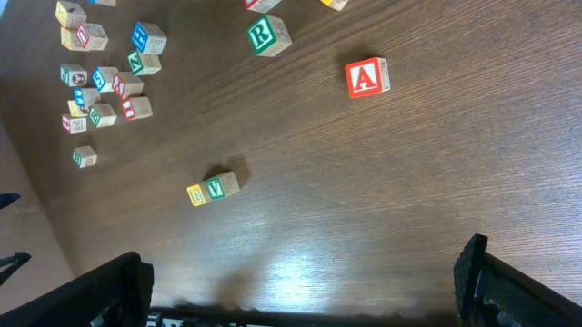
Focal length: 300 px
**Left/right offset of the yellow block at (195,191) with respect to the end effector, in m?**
Best guess: 0.138 m left.

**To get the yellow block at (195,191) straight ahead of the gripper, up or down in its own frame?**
It's down in the gripper's frame.

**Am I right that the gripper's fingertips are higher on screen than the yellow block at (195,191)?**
No.

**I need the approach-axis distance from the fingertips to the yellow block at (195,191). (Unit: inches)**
11.8 in forward.

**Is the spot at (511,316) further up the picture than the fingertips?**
No.

